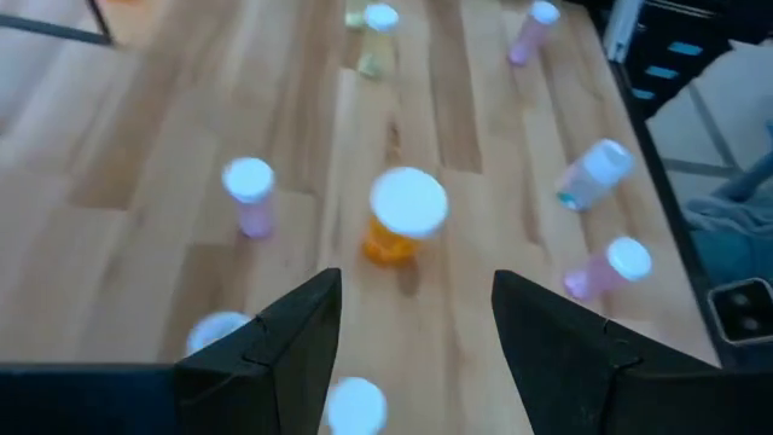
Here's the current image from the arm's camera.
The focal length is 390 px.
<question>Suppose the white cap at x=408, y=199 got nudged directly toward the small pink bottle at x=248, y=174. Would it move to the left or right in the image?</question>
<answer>left</answer>
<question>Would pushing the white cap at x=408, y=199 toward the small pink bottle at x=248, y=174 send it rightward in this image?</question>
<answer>no</answer>
